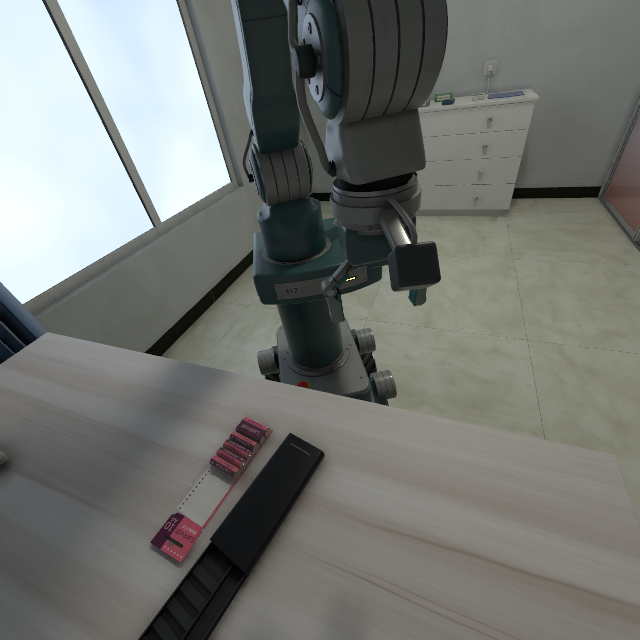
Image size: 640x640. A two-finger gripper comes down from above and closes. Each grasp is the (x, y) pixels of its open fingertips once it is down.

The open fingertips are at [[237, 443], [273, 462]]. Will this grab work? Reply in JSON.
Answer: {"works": false, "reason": "finger_hits_object"}

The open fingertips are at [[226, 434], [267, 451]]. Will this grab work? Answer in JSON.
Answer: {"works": true}

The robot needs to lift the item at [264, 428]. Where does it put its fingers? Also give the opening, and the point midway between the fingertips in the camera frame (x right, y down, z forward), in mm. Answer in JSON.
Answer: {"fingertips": [[226, 437], [262, 454]], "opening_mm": 74, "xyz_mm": [-120, 197, 489]}

